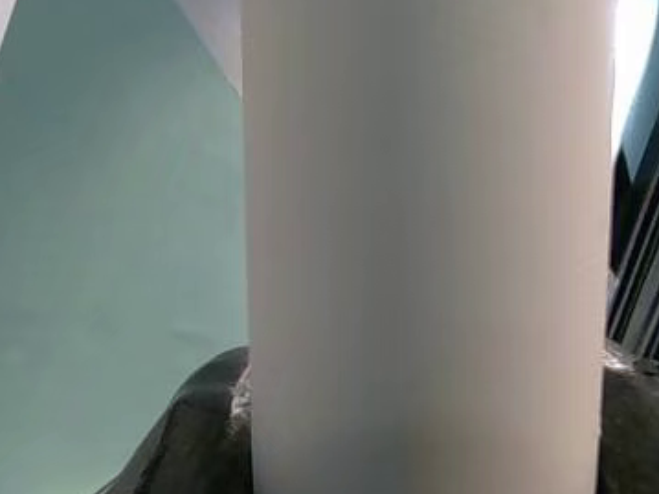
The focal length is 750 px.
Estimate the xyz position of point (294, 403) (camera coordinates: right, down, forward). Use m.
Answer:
(-0.003, 0.013, 0.061)

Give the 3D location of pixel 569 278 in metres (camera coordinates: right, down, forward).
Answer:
(0.019, 0.003, 0.059)

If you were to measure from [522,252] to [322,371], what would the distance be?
0.018 m

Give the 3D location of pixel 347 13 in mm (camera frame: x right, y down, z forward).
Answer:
(1, -18, 57)

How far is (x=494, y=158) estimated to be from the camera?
5.7 cm

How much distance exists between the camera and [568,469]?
61mm

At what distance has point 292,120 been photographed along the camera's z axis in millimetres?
60

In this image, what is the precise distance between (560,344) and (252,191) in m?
0.028

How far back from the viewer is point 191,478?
0.203 ft

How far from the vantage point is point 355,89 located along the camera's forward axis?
2.24 inches

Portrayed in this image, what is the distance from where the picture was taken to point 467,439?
57 millimetres

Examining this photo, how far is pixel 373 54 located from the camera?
0.185ft

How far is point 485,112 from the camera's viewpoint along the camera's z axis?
56 millimetres

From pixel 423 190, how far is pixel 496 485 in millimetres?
24

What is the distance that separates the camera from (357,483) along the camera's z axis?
0.191 feet

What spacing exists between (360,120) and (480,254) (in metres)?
0.014

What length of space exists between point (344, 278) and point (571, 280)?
0.018 m
